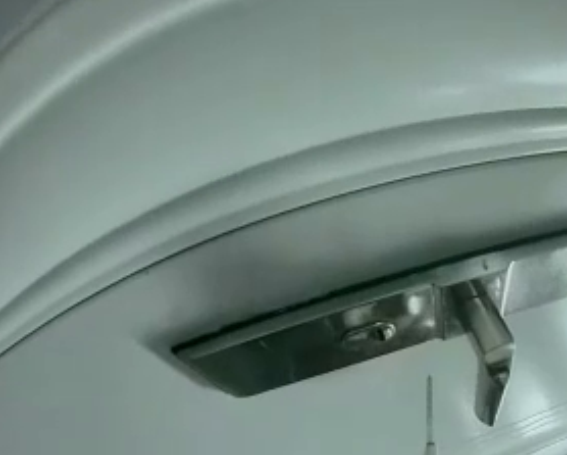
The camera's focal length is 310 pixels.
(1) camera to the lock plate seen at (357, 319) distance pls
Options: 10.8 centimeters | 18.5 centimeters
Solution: 18.5 centimeters
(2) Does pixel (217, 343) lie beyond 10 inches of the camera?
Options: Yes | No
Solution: No
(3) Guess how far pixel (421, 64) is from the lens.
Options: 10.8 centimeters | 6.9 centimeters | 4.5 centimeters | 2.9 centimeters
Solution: 10.8 centimeters
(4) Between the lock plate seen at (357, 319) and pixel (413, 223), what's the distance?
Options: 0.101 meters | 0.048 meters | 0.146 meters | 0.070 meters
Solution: 0.070 meters
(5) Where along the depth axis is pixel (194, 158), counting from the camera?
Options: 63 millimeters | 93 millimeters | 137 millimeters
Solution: 137 millimeters
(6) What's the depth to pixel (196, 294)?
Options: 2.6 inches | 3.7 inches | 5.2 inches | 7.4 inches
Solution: 7.4 inches
